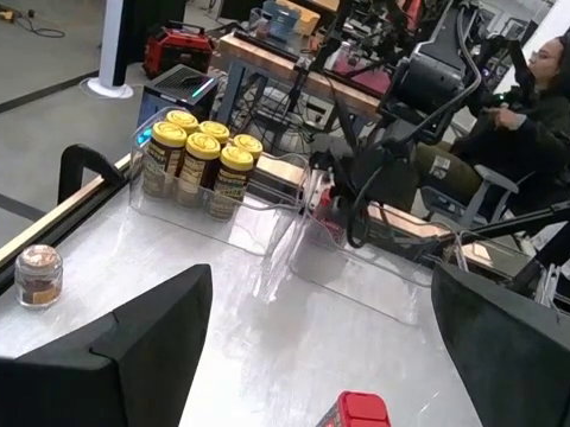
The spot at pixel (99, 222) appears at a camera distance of 52 cm.
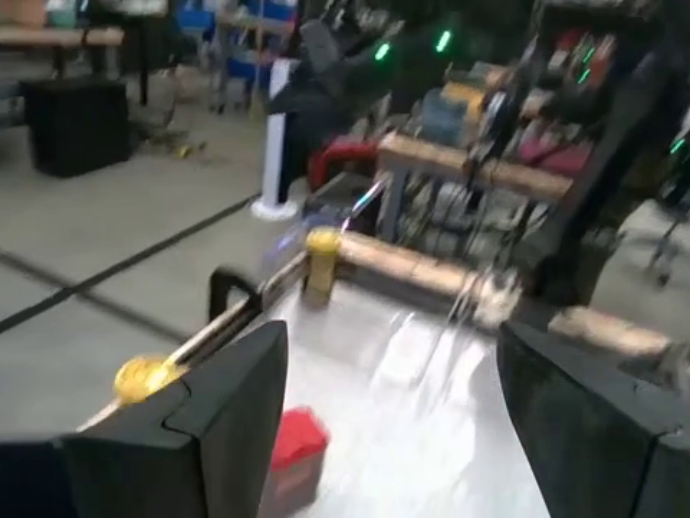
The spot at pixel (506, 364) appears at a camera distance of 10 cm.
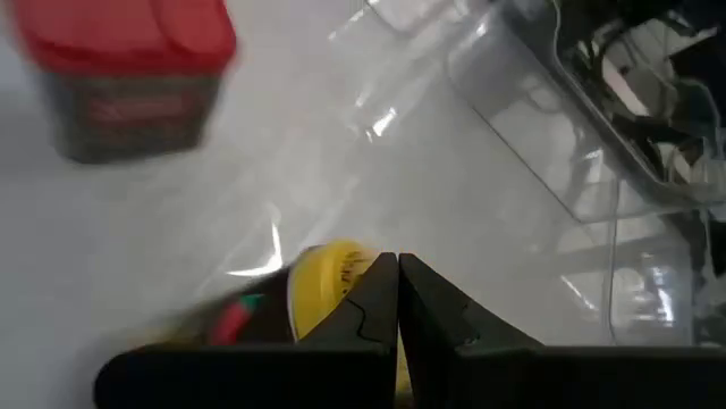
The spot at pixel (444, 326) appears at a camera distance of 6 cm.
